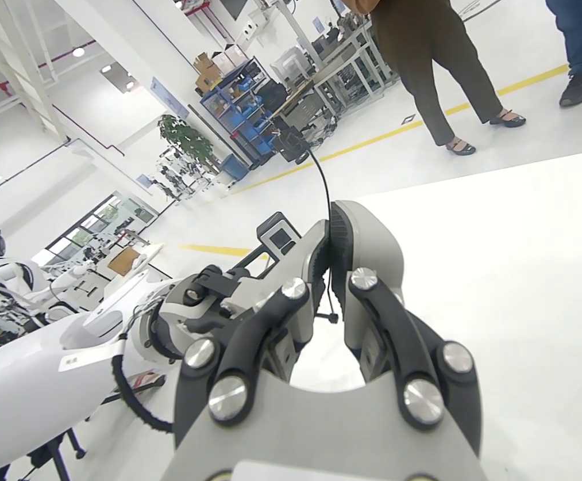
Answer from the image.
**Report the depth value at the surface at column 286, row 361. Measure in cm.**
It's roughly 9.1 centimetres from the lens.

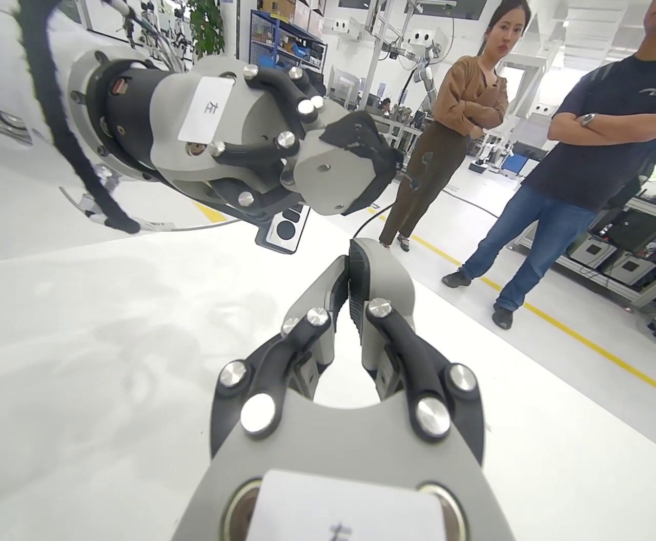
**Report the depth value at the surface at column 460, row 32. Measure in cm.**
It's roughly 365.6 centimetres from the lens.

